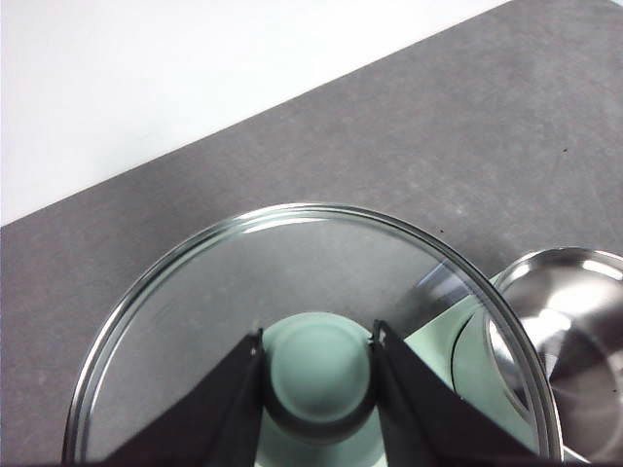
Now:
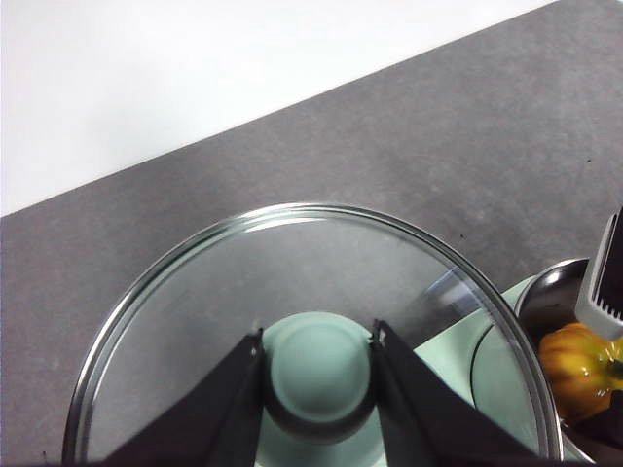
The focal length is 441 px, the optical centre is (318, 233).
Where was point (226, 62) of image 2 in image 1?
[199, 70]
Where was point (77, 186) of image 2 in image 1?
[57, 200]
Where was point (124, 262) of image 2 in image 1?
[106, 274]
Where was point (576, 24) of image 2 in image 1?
[550, 15]
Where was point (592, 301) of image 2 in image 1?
moved
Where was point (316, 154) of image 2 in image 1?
[295, 156]
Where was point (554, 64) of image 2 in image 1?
[528, 56]
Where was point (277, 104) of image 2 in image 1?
[255, 109]
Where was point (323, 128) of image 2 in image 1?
[301, 131]
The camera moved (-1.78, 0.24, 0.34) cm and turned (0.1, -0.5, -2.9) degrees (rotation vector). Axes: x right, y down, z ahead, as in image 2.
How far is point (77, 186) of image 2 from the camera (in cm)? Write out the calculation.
Same point in image 1: (57, 200)
Lens distortion: small
Corrected for the turn = (57, 200) rotated by (-0.1, 0.5, 2.9) degrees = (64, 188)
Shift in x = 64 − 77 = -13 px
Pixels from centre = 64 − 318 = -254 px
Depth = (focal length × move right − pixels from centre × move ahead) / shift = (441 × (-1.78) − (-254) × 0.34) / (-13) = (-784.98 − (-86.36)) / (-13) = -698.62 / (-13) = 53.7 cm
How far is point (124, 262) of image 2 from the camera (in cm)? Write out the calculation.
Same point in image 1: (106, 274)
Lens distortion: small
Corrected for the turn = (106, 274) rotated by (-0.1, 0.5, 2.9) degrees = (109, 264)
Shift in x = 109 − 124 = -15 px
Pixels from centre = 109 − 318 = -209 px
Depth = (focal length × move right − pixels from centre × move ahead) / shift = (441 × (-1.78) − (-209) × 0.34) / (-15) = (-784.98 − (-71.06)) / (-15) = -713.92 / (-15) = 47.6 cm
